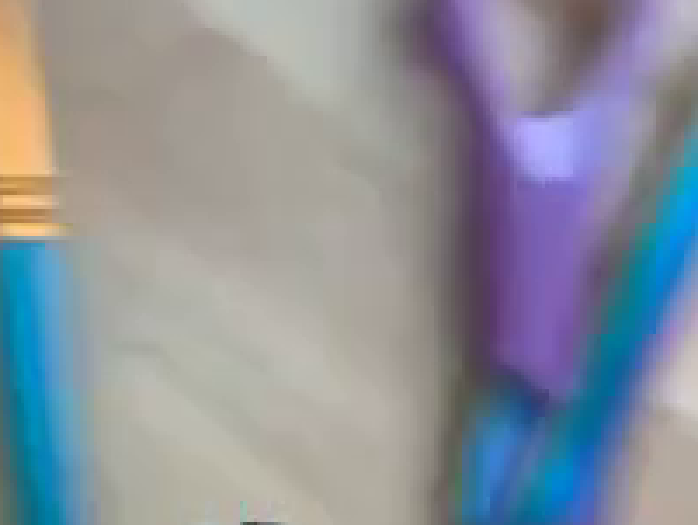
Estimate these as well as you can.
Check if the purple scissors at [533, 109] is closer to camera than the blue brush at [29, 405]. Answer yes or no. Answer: no
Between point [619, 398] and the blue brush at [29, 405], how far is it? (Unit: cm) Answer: 8.4 cm
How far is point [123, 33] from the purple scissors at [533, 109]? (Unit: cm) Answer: 6.1 cm
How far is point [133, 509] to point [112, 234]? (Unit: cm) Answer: 3.7 cm
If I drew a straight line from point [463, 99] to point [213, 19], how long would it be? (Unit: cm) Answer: 3.7 cm
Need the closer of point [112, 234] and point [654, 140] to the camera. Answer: point [112, 234]
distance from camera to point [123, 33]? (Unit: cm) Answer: 15.4 cm
